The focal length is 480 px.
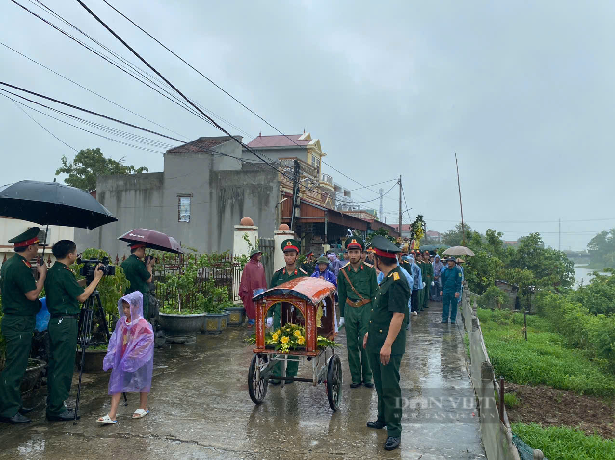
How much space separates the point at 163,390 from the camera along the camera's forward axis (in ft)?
20.9

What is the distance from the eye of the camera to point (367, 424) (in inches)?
205

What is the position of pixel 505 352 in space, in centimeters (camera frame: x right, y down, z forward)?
(394, 244, 948)

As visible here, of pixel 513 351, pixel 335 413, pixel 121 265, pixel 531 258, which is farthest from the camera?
pixel 531 258

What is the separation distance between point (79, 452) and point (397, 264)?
356 centimetres

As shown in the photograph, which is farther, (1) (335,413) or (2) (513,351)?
(2) (513,351)

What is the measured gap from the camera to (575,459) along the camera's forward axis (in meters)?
4.89

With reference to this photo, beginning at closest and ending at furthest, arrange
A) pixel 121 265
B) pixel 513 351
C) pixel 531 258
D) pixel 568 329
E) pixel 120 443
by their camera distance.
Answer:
pixel 120 443, pixel 121 265, pixel 513 351, pixel 568 329, pixel 531 258

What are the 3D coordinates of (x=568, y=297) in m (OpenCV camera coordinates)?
(8.68, 2.24, 15.89)

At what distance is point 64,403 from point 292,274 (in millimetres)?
3180

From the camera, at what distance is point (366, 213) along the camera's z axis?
40.4 metres

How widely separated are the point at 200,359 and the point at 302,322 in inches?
103

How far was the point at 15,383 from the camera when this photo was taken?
5.06 meters

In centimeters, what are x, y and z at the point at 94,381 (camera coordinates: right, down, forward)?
(-301, 214, 675)

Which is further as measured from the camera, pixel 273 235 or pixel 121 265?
pixel 273 235

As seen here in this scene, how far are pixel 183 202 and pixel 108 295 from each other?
58.8ft

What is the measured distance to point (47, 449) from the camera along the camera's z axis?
4.51 meters

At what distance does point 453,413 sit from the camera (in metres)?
5.74

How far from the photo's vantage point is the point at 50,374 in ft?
17.0

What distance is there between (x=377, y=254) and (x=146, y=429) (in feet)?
9.94

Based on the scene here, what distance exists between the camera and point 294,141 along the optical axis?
133ft

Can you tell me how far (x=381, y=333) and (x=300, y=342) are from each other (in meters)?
1.03
